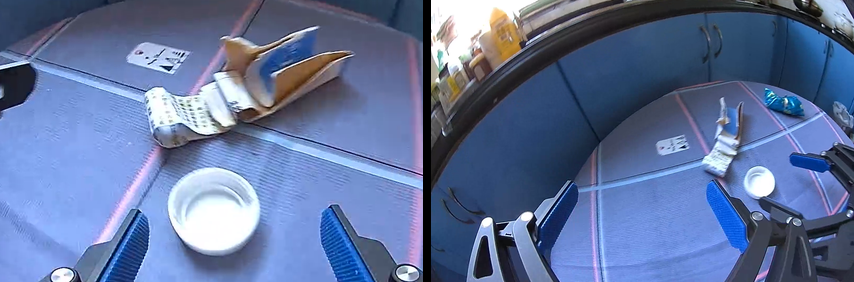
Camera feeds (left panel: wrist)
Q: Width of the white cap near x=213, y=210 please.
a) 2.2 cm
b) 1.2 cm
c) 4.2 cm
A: c
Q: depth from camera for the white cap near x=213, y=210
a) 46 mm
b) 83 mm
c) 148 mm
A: c
